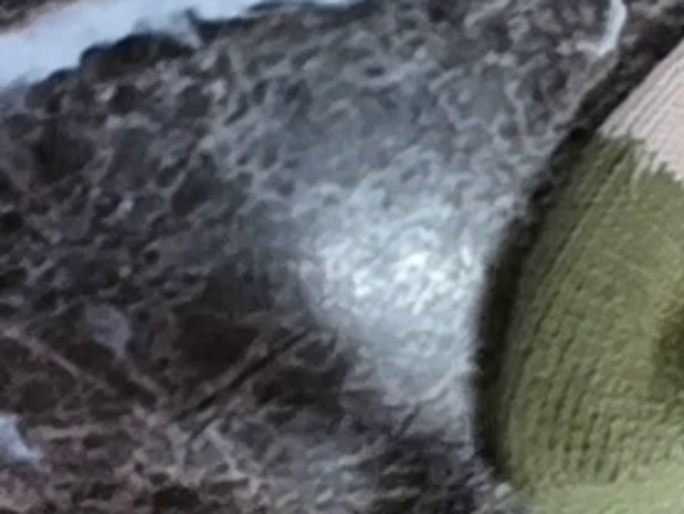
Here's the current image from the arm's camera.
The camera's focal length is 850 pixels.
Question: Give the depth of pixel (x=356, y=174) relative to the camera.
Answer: approximately 0.082 meters

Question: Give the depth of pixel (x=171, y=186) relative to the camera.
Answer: approximately 0.076 meters

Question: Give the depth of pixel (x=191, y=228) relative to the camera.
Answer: approximately 0.079 meters

